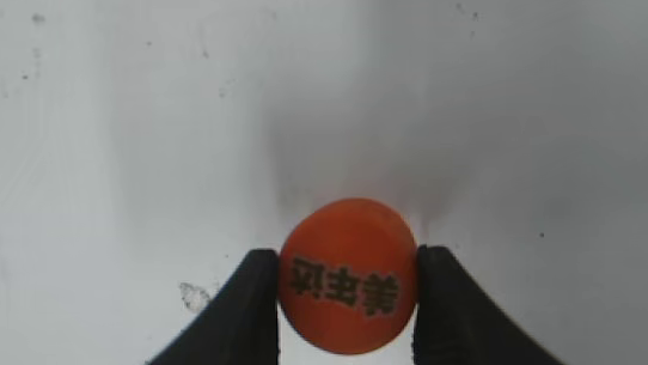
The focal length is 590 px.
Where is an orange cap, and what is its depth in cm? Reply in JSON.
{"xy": [349, 274], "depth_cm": 11.1}
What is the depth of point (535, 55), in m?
0.124
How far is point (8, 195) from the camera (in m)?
0.143
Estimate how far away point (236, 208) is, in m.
0.138
